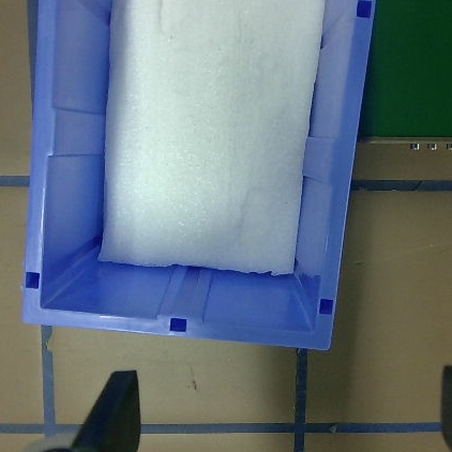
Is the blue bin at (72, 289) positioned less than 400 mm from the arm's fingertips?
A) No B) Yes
B
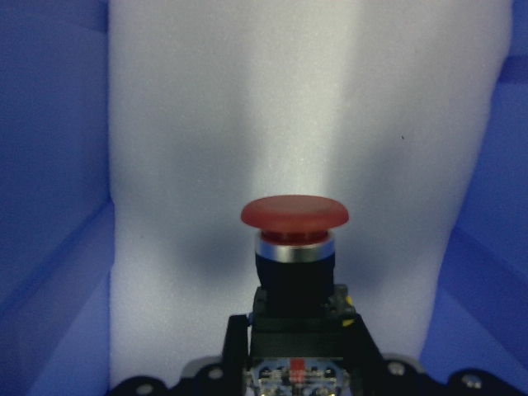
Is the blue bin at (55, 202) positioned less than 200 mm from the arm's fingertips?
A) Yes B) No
A
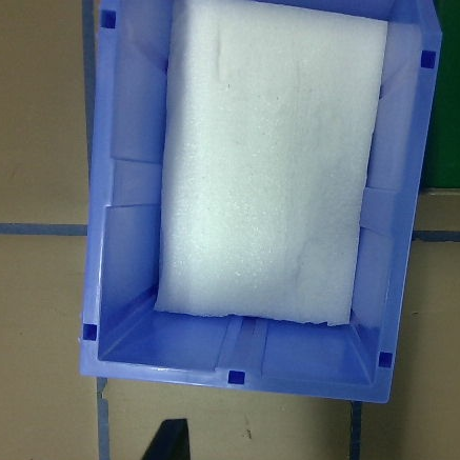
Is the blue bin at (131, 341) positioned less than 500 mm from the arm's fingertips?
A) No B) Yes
B
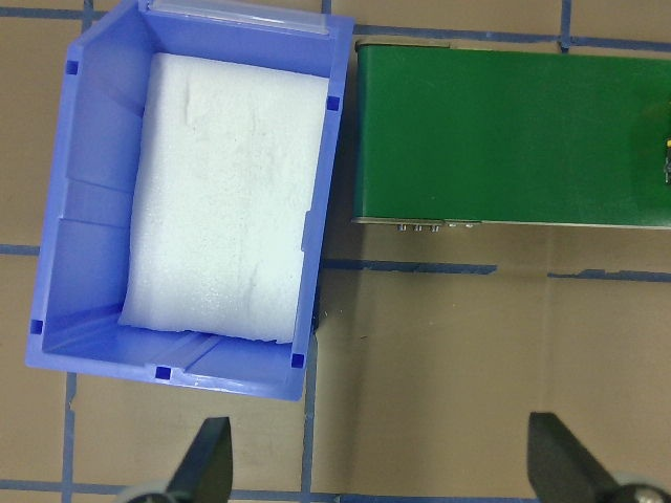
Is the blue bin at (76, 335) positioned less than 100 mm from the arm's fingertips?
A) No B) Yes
A
